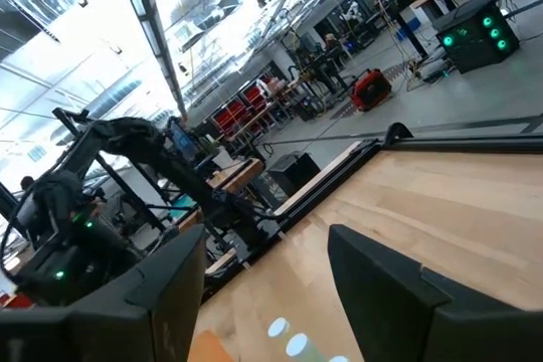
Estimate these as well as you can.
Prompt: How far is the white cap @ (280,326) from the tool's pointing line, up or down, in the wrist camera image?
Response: 241 mm down

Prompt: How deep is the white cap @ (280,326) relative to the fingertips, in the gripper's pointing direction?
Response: 201 mm

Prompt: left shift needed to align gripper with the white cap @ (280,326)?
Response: Nope

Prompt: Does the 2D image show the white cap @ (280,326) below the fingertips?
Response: Yep

